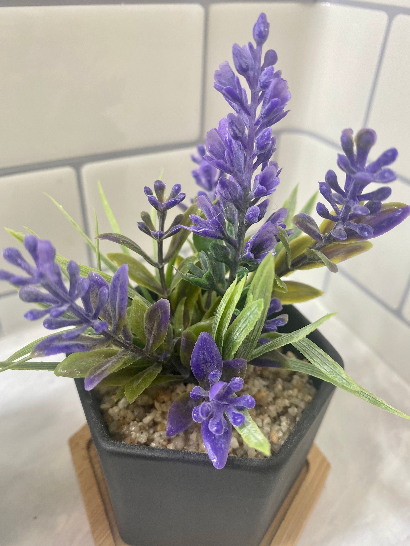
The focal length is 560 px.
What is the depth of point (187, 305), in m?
0.24
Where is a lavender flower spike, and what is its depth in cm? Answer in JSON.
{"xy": [211, 399], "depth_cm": 17.1}
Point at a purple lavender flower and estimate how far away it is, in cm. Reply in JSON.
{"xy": [245, 148], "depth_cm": 17.6}
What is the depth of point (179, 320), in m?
0.23
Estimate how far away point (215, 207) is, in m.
0.19
